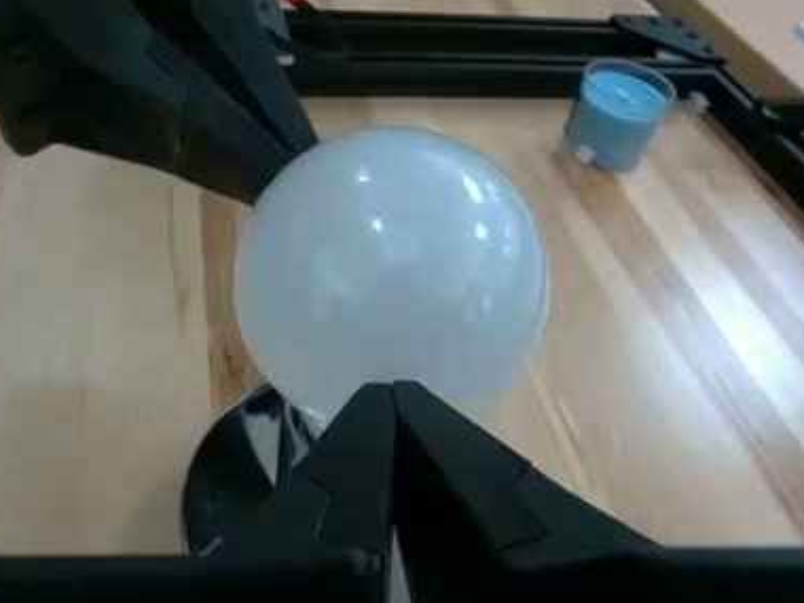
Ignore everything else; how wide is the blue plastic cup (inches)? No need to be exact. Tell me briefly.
Close to 2 inches.

